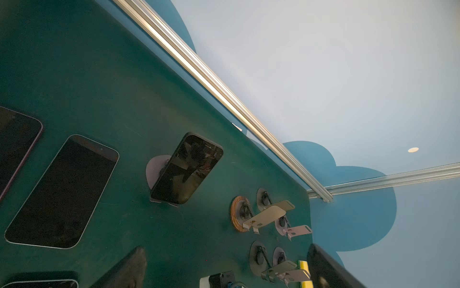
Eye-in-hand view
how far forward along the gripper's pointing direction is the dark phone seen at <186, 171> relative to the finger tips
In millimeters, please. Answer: 170 mm in the pointing direction.
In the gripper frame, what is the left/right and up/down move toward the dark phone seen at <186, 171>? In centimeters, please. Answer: It's 6.4 cm to the left and 5.1 cm down.
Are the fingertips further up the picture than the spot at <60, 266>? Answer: Yes.
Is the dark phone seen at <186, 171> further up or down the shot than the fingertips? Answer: In the shot, the dark phone seen at <186, 171> appears further up.
